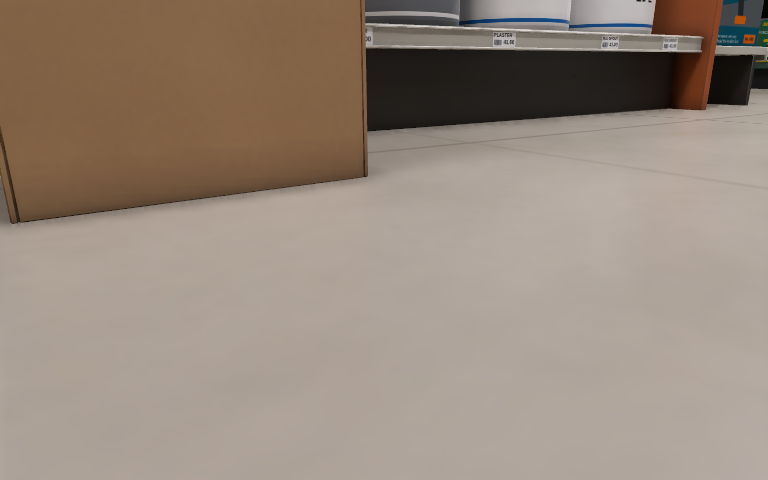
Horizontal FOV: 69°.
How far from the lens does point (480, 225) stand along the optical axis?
378 mm

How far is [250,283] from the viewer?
27.9 centimetres

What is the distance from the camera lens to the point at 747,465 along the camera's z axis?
0.148 metres

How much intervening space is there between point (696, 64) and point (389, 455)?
1480 mm

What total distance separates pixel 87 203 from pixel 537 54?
3.123 feet

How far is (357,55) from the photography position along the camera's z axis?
51.3 cm

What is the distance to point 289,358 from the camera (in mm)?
206

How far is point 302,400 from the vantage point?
0.589ft

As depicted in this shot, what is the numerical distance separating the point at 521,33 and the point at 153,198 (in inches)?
31.19

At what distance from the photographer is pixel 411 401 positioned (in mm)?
178

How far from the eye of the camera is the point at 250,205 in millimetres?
440

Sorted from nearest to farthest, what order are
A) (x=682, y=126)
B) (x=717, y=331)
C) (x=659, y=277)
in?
(x=717, y=331) < (x=659, y=277) < (x=682, y=126)

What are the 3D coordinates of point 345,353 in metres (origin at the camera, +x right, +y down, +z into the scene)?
(-0.014, 0.043, 0.209)

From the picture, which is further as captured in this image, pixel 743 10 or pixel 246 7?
pixel 743 10

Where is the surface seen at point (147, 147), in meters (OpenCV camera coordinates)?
(-0.183, -0.072, 0.430)

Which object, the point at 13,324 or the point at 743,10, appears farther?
the point at 743,10

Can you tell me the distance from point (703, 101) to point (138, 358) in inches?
58.07

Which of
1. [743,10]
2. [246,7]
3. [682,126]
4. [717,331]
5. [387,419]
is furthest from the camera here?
[743,10]

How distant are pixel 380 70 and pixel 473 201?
56.3 centimetres

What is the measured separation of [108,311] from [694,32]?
1480mm

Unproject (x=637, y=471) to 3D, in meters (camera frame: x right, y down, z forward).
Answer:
(0.067, 0.061, 0.147)

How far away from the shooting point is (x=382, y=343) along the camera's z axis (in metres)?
0.216

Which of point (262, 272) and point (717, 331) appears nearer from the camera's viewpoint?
point (717, 331)
